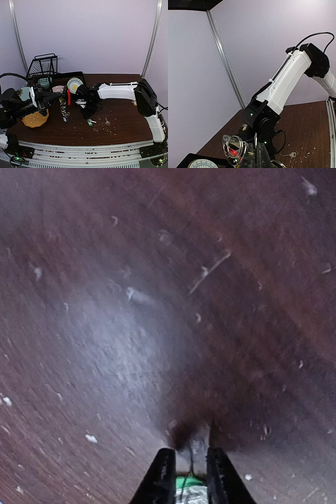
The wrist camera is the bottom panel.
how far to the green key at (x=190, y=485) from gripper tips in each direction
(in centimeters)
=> 0.0 cm to the left, 2.1 cm down and 0.0 cm forward
